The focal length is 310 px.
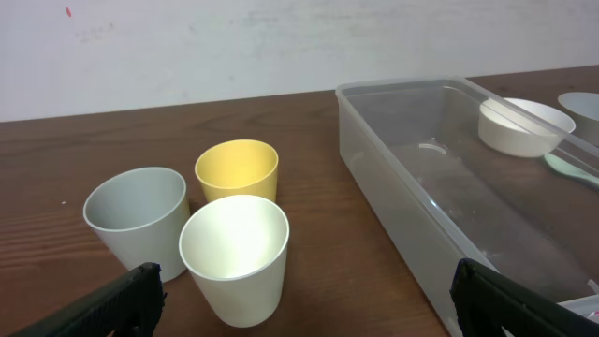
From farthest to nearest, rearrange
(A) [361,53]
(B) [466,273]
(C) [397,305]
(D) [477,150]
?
(A) [361,53], (D) [477,150], (C) [397,305], (B) [466,273]

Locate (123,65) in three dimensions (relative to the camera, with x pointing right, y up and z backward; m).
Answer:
(-0.301, 0.174, -0.508)

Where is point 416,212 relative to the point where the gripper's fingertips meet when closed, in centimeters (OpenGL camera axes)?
(8.7, 0.2, -13.3)

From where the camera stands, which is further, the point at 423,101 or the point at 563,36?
the point at 563,36

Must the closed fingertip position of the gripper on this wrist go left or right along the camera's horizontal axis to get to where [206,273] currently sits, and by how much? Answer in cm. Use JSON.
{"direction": "left", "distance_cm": 7.1}

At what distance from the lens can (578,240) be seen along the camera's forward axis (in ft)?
0.933

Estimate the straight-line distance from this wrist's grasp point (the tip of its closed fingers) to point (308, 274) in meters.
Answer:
0.195

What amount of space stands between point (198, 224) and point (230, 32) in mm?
401

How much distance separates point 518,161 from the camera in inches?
12.41

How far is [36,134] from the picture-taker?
0.484 m

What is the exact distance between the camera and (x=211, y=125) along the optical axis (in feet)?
1.661

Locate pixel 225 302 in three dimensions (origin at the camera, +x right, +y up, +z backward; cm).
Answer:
(-5.1, -8.9, -20.3)

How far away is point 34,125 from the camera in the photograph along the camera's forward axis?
0.507 meters

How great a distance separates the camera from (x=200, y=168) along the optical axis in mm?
275

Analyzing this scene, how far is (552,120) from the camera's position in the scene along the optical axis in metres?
0.429

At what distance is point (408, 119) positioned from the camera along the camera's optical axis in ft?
1.429

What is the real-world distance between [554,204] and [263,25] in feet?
1.564

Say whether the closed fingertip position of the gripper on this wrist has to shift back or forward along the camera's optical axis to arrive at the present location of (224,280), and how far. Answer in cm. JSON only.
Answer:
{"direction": "forward", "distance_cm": 8.3}

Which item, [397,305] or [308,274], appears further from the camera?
[308,274]

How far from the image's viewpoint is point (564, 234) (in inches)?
11.63

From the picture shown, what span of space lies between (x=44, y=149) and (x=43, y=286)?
0.893 ft

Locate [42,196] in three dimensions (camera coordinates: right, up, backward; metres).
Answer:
(-0.315, -0.033, -0.365)

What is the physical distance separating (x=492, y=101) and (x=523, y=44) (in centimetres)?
45.8

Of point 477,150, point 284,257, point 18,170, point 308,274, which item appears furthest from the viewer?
point 18,170

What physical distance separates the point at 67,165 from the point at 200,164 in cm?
27.0

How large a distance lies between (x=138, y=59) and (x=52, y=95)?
0.529 ft

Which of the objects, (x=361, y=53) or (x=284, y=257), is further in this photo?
(x=361, y=53)
